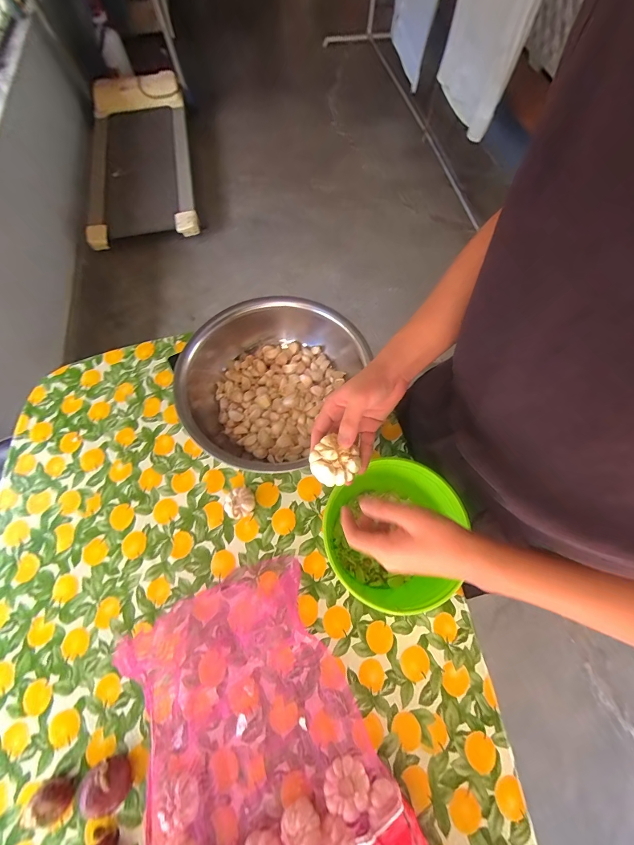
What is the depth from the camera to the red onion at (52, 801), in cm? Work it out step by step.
Opposite edges: (70, 776), (34, 825)
Physical span parallel to the image plane ≈ 8.8 cm
Span in the image = √((70 - 34)² + (825 - 776)²) = 61 px
Focal length ≈ 340 px
Distance = focal length × physical span / span in the image = 340 × 8.8 / 61 = 49.0 cm
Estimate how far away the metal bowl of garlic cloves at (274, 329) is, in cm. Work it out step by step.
Opposite edges: (313, 301), (217, 460)
Physical span parallel to the image plane ≈ 38.6 cm
Span in the image = √((313 - 217)² + (460 - 301)²) = 186 px
Distance = focal length × physical span / span in the image = 340 × 38.6 / 186 = 70.6 cm
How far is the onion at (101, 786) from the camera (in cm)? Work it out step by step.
Opposite edges: (127, 754), (83, 816)
Physical span parallel to the image plane ≈ 11.2 cm
Span in the image = √((127 - 83)² + (816 - 754)²) = 76 px
Distance = focal length × physical span / span in the image = 340 × 11.2 / 76 = 50.1 cm
